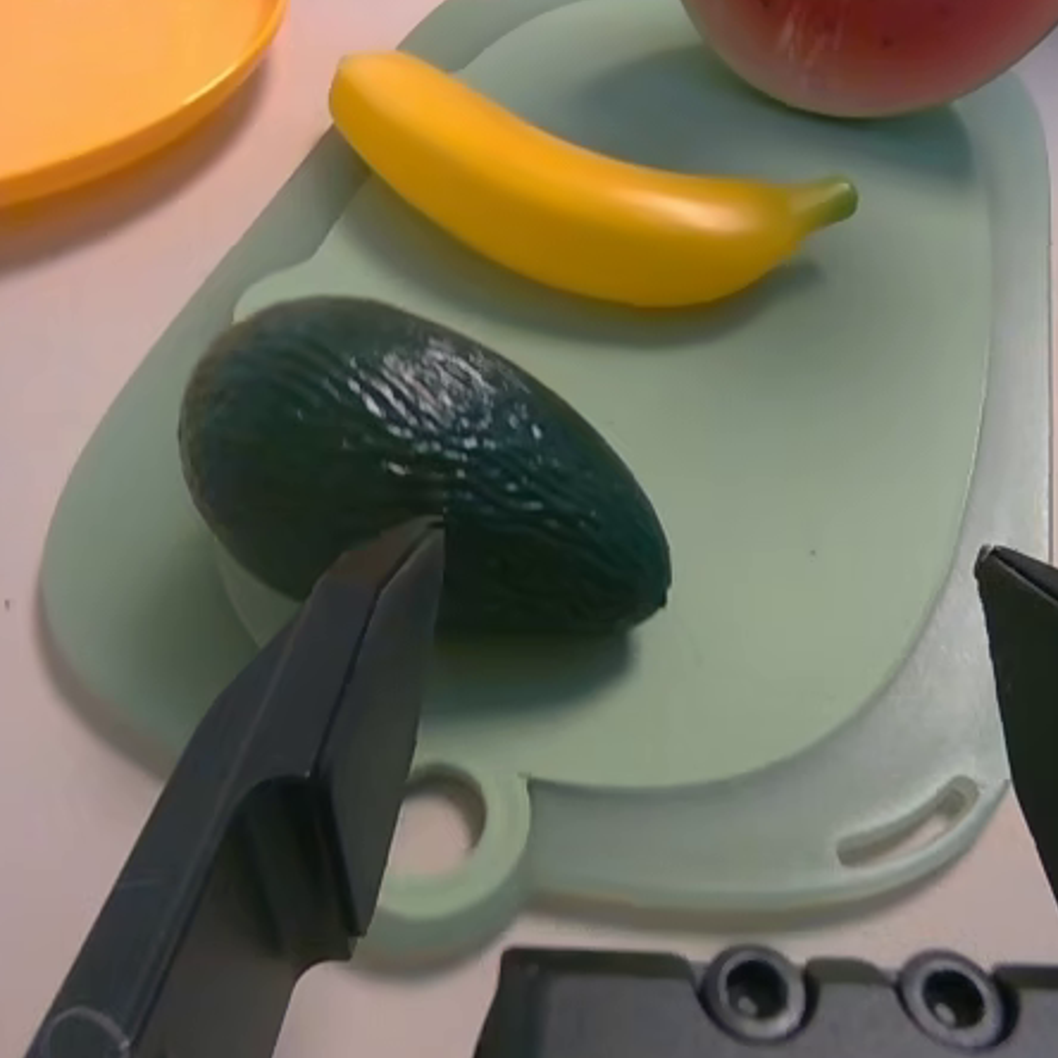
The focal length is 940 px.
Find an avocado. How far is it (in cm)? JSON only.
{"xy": [432, 463], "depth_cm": 15.4}
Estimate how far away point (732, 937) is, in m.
0.166
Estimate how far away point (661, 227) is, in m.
0.228
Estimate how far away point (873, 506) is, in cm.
21.4
